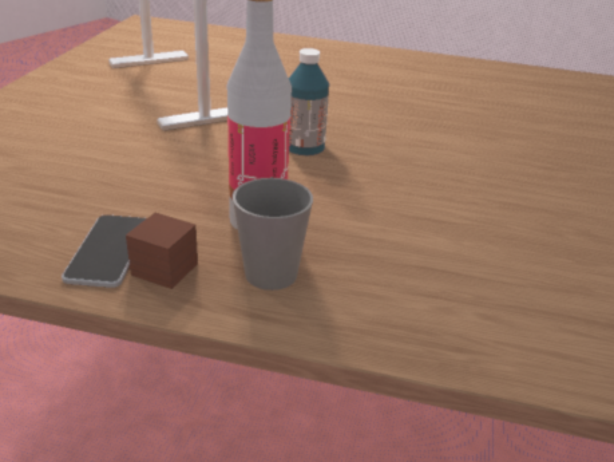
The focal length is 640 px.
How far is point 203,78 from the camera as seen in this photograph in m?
1.075

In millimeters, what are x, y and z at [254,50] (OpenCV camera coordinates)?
(-58, -202, 726)

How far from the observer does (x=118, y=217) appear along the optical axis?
83.7cm

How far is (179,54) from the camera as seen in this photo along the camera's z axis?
137.8 cm

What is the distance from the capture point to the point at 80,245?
78.1 cm

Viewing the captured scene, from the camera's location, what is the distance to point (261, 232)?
68.5 centimetres

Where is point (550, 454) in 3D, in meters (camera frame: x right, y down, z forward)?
(0.623, 0.571, 1.617)

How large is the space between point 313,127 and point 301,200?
0.302 m

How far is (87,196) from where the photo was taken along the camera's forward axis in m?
0.894

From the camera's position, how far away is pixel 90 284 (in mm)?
727

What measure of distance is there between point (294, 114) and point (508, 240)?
0.376 meters

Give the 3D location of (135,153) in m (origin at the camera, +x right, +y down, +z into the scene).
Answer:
(-0.268, -0.121, 1.010)

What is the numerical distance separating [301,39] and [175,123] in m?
0.579

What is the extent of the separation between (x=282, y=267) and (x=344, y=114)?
1.762 feet

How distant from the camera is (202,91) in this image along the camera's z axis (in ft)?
3.565

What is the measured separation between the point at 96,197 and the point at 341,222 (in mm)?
340

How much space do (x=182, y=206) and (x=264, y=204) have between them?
177mm

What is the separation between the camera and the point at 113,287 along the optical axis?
0.727 m
